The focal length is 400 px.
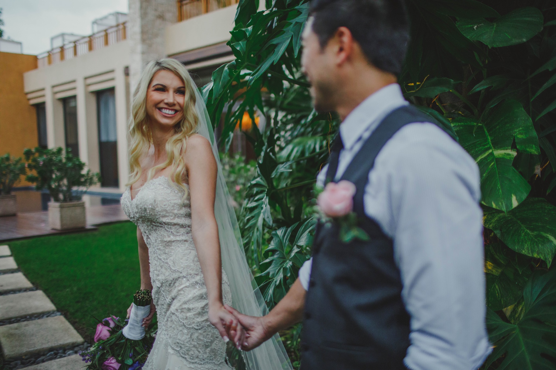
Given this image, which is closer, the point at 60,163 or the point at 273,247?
the point at 273,247

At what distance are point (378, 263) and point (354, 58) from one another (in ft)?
1.42

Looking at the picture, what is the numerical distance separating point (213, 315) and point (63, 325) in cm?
280

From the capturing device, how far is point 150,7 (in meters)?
11.4

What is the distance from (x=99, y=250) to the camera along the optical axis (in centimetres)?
652

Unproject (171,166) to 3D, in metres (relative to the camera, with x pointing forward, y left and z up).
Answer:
(1.89, 0.50, 0.09)

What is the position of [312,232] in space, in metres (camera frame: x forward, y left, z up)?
(2.12, -0.18, -0.25)

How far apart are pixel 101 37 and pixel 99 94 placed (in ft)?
7.58

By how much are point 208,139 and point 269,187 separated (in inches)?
33.2

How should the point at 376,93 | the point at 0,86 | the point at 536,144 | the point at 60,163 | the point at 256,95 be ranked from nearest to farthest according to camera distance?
the point at 376,93 → the point at 536,144 → the point at 256,95 → the point at 60,163 → the point at 0,86

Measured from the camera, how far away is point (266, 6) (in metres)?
2.35

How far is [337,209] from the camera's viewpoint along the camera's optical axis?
754 mm

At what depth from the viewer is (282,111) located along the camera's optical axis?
423cm

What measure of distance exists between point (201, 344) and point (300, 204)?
1282 millimetres

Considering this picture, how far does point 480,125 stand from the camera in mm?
1728

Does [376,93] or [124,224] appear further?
[124,224]

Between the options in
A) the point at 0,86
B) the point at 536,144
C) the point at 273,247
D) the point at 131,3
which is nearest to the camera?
the point at 536,144

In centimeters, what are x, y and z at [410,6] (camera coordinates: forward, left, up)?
(169, -56, 76)

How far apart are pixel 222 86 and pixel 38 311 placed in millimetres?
3209

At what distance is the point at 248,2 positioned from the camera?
2203 mm

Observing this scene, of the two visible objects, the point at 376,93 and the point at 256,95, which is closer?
the point at 376,93

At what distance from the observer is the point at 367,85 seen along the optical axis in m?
0.87

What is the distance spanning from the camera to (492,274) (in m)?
1.81
